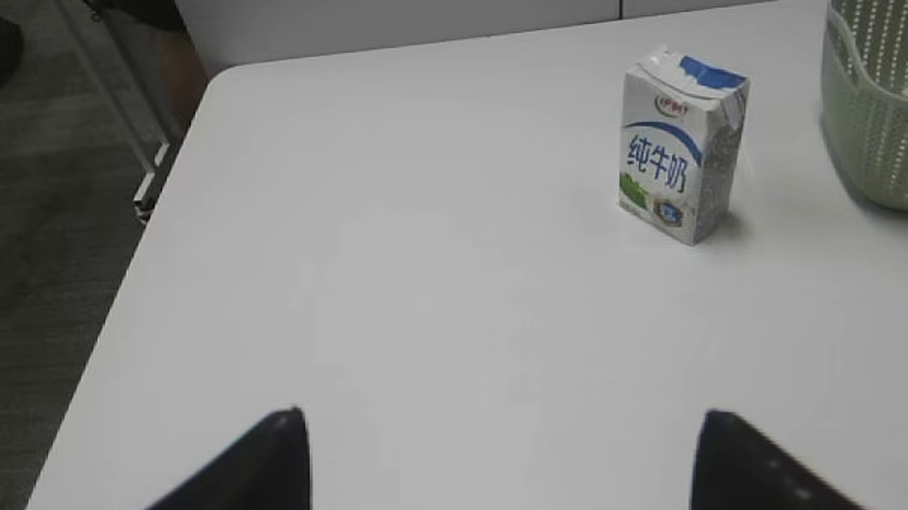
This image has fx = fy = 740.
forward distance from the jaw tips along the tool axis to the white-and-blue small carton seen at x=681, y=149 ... 332 millimetres
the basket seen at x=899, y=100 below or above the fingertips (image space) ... above
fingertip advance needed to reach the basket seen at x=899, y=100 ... 331 millimetres
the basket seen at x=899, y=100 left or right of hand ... right
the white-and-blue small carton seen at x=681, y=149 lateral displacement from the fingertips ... right by 111 millimetres
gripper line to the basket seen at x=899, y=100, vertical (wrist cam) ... up by 16 millimetres
